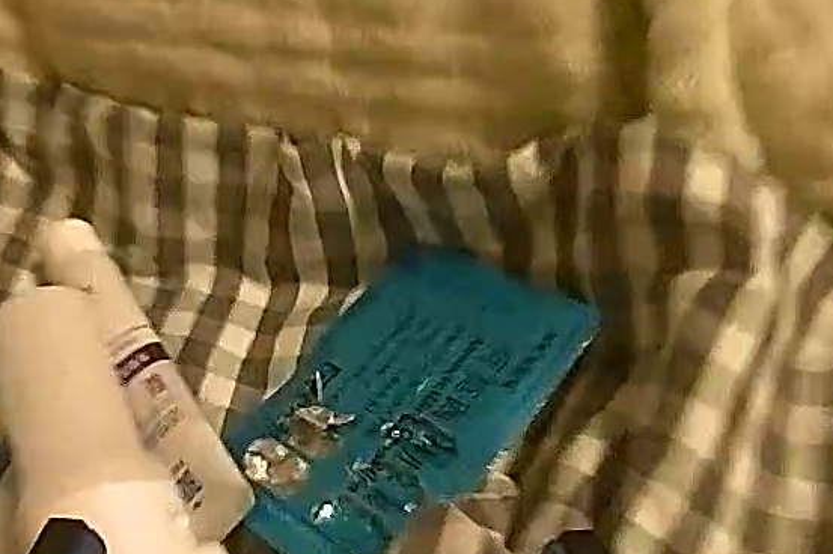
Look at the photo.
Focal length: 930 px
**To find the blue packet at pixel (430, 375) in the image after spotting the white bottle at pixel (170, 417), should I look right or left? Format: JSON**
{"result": "right"}

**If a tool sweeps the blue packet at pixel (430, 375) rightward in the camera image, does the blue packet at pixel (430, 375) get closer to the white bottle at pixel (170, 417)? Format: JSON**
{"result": "no"}

